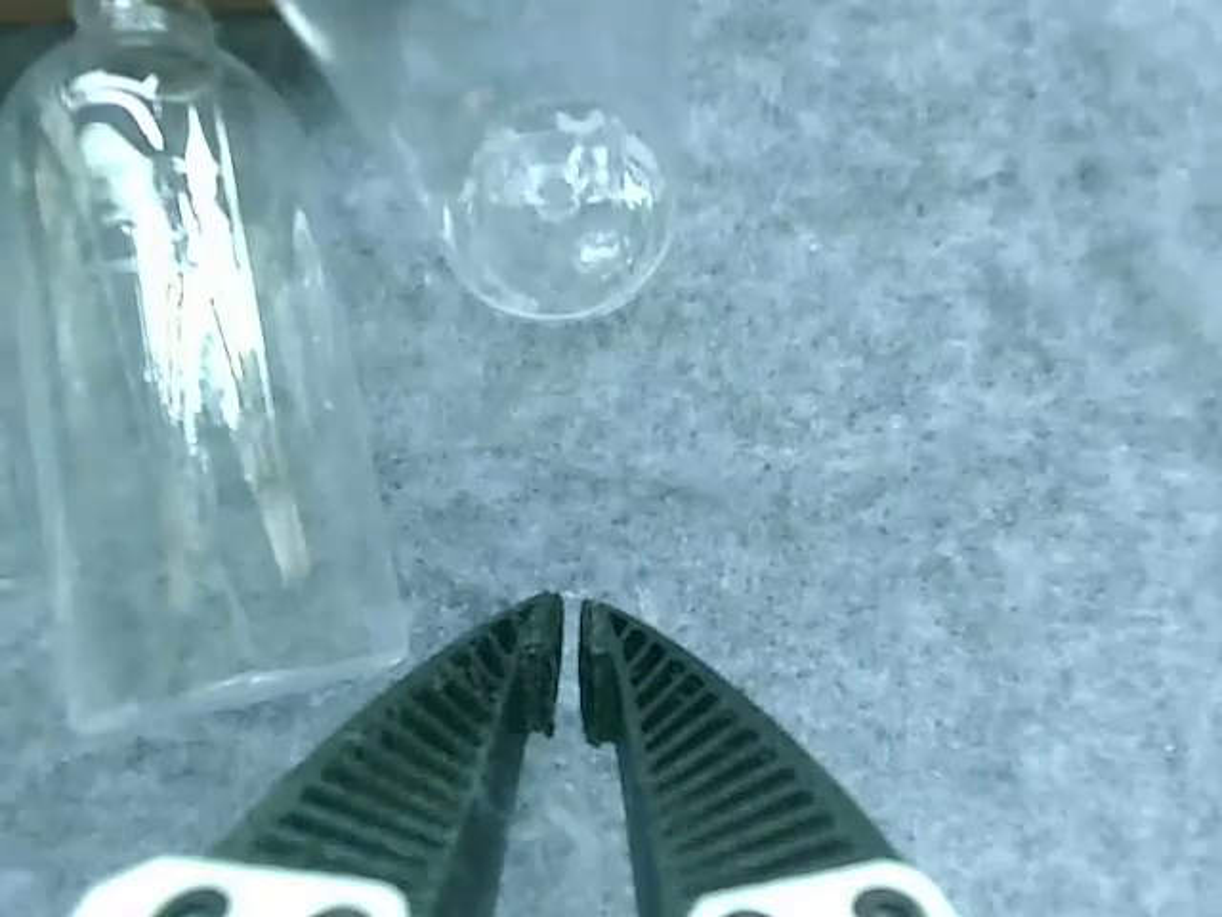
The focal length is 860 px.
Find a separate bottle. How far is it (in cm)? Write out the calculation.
Position in the image: (222, 577)
Edges: (26, 379), (338, 315)
Size in the image = sqrt((338 - 26)^2 + (379 - 315)^2) = 318 px
True size: about 5.1 cm
Distance from the camera = focal length * true size / size in the image = 860 * 5.1 / 318 = 13.8 cm
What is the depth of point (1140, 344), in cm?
14.0
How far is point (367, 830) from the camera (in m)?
0.084
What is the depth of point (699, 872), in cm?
8.1
